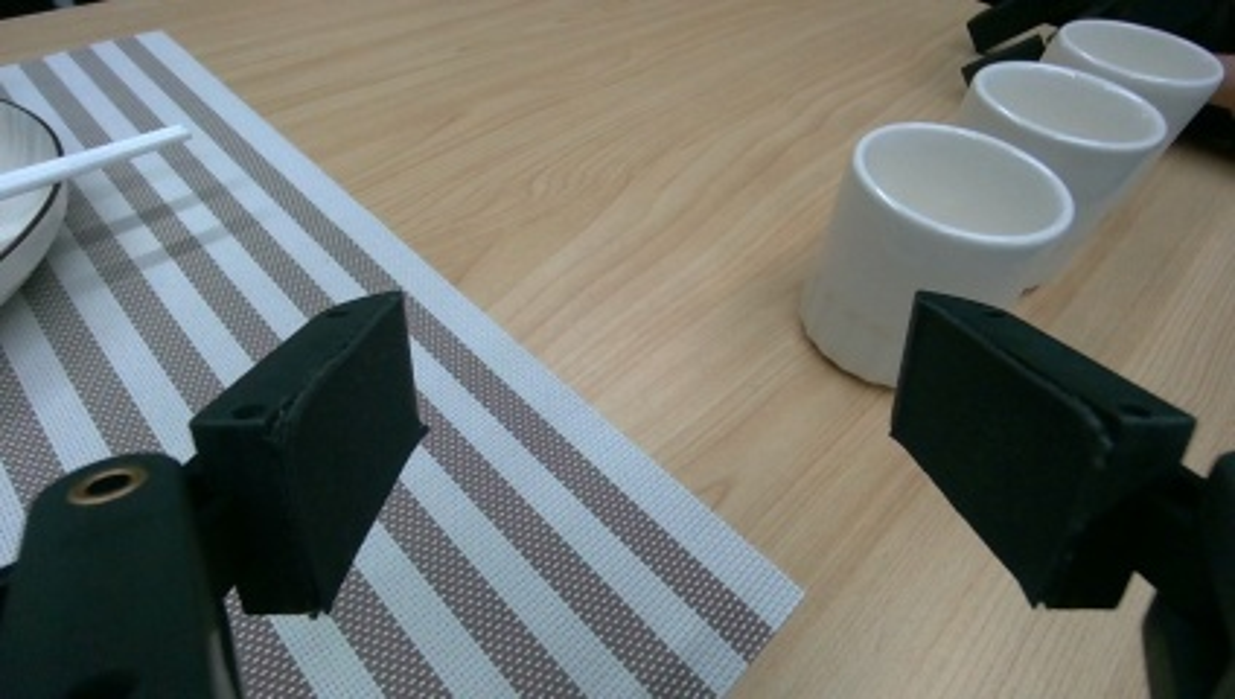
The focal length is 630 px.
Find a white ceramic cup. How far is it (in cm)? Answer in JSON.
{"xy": [953, 208], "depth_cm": 21.5}
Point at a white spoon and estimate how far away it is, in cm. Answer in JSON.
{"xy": [36, 176], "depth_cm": 21.0}
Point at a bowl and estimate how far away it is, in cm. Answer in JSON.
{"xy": [33, 237], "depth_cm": 20.4}
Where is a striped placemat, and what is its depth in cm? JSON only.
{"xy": [554, 581], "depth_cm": 16.9}
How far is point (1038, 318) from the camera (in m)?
0.25
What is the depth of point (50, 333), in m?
0.21
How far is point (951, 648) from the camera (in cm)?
16.4
